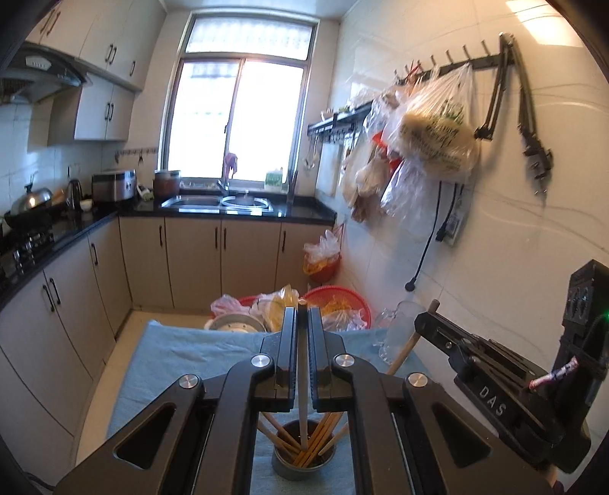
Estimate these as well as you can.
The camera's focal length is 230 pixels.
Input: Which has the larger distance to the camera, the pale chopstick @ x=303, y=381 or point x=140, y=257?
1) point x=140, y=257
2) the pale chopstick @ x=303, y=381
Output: 1)
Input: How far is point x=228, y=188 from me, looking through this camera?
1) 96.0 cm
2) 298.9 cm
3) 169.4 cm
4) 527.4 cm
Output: 3)
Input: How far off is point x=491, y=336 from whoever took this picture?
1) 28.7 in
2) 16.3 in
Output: 2)
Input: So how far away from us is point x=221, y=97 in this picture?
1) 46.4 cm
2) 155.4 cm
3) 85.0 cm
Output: 2)
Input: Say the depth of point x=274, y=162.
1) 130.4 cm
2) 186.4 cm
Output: 2)
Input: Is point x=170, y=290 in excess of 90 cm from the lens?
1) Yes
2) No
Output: 1)
